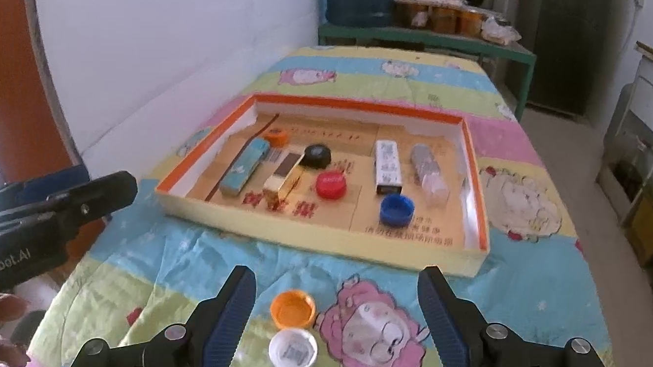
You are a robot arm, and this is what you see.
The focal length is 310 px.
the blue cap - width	30 millimeters.
